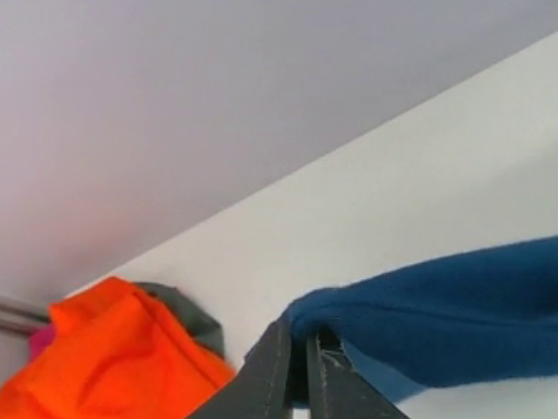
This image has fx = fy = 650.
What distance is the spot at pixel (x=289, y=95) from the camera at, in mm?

557 mm.

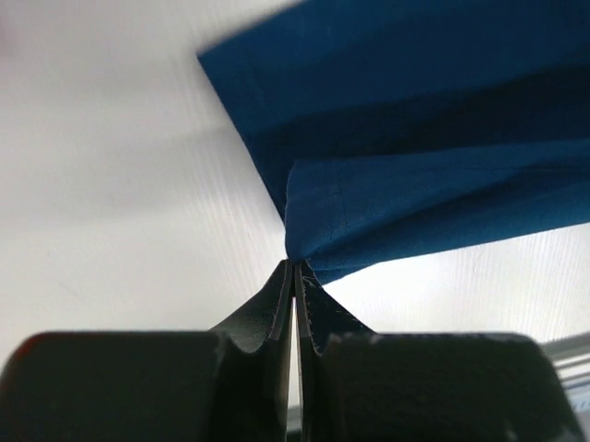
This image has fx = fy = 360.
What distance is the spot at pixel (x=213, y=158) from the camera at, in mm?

248 mm.

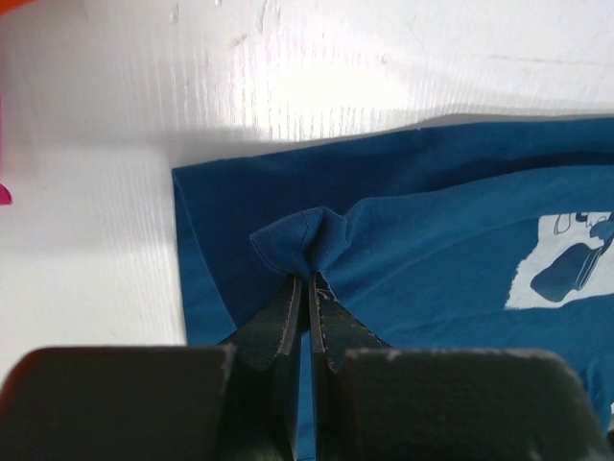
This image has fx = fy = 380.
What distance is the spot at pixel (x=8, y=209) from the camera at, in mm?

173 mm.

